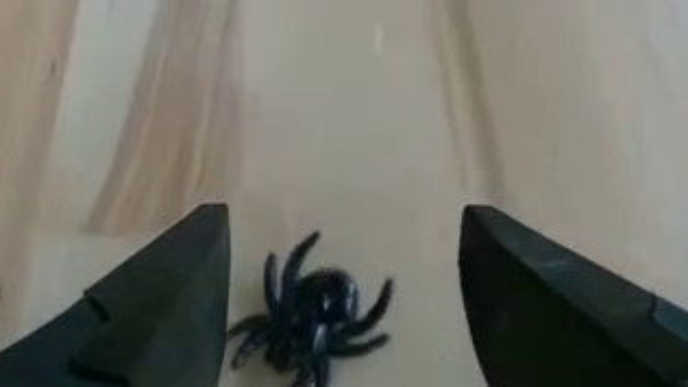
Between the black spider trinket at 310,316 and the surface at 495,31, the lens is nearest to the black spider trinket at 310,316.
Between the surface at 277,203 and the surface at 580,40, the lens is nearest to the surface at 277,203.
The black spider trinket at 310,316 lies at a distance from the surface at 277,203 of about 2.6 cm.
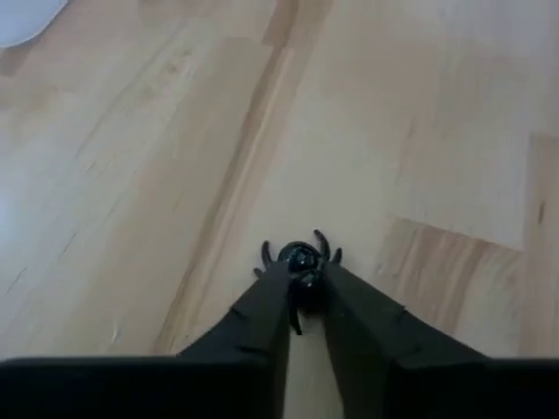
Between the surface at 157,50 and the black spider trinket at 302,258, the lens is nearest to the black spider trinket at 302,258.
Between the surface at 499,147 and the surface at 557,320, the lens is nearest to the surface at 557,320.
The surface at 157,50 lies at a distance from the black spider trinket at 302,258 of about 11.1 cm.
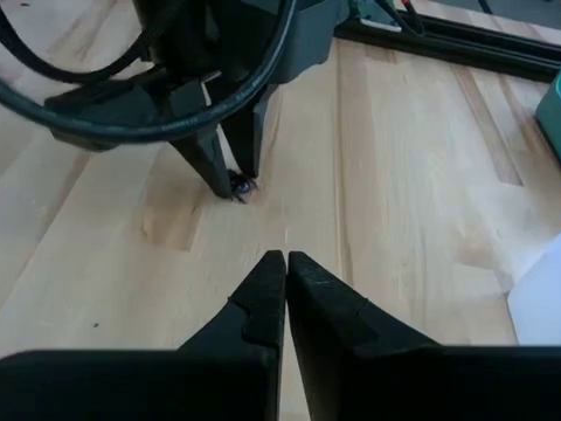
Between the surface at 285,388 and the spider at 241,186, the lens is nearest to the surface at 285,388.
Between the surface at 505,101 and the surface at 52,163, the lens is nearest to the surface at 52,163.
The spider at 241,186 lies at a distance from the surface at 47,202 of about 12.7 cm.
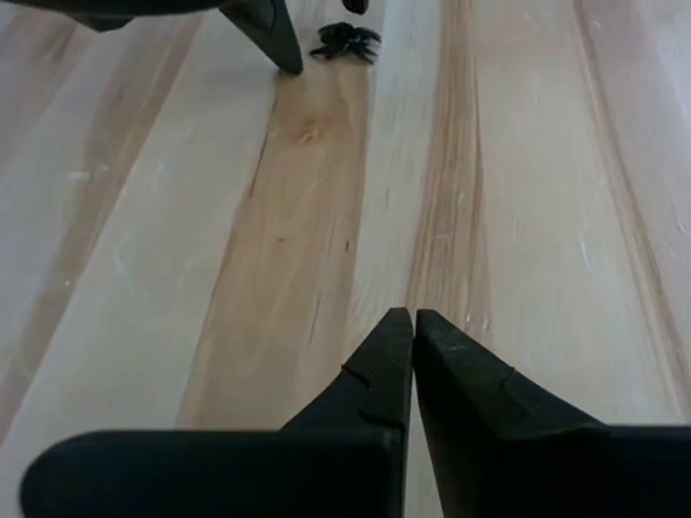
Between the spider at 346,41 and the surface at 324,262, the lens is nearest to the surface at 324,262.
Between the surface at 52,45 and the surface at 615,382, the lens is nearest to the surface at 615,382.
The surface at 446,92 lies at a distance from the spider at 346,41 of about 5.7 cm.
